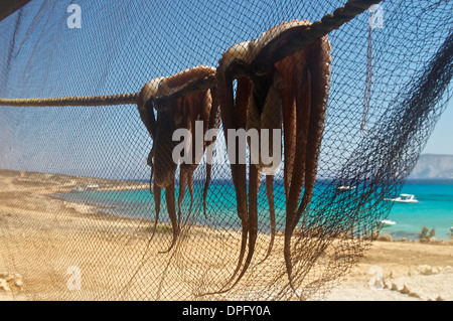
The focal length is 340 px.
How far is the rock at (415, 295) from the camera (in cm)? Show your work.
Endpoints: (408, 294), (421, 297)
Real size ≈ 23.7 cm
Size in the image = sqrt((421 - 408)^2 + (297 - 294)^2) = 13 px
Depth = focal length * real size / size in the image = 340 * 23.7 / 13 = 619.8 cm
